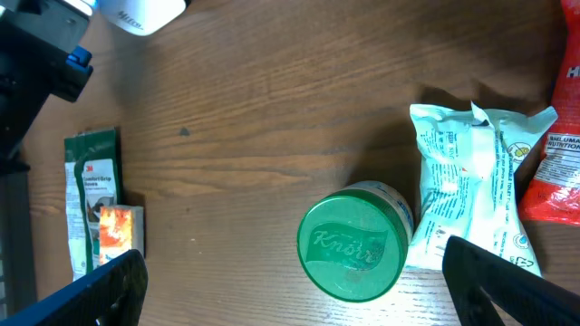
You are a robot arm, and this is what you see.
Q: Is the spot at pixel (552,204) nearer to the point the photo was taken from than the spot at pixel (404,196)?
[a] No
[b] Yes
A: [b] Yes
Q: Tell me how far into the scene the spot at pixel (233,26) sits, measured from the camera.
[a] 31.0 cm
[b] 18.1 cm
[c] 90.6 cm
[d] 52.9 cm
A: [a] 31.0 cm
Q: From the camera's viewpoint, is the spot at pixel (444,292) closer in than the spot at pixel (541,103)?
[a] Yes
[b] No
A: [b] No
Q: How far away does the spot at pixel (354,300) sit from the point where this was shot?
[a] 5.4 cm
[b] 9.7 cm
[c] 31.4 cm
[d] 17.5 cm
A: [d] 17.5 cm
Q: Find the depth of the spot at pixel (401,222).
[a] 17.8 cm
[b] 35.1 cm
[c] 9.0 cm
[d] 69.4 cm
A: [a] 17.8 cm
